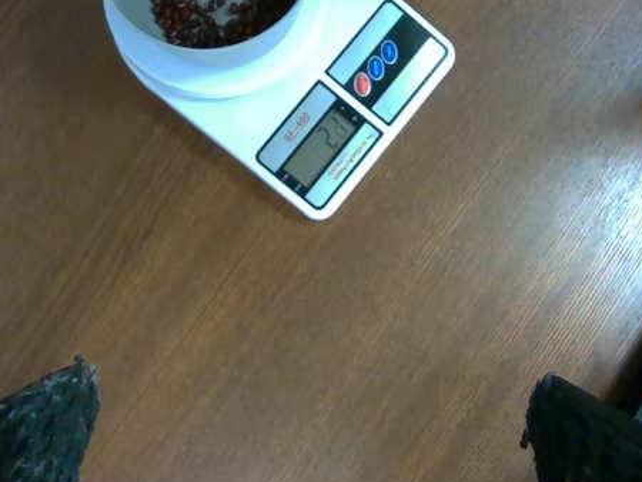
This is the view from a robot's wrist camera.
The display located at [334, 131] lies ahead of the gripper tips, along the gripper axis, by 0.231 m.
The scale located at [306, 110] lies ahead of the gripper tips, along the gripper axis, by 0.236 m.
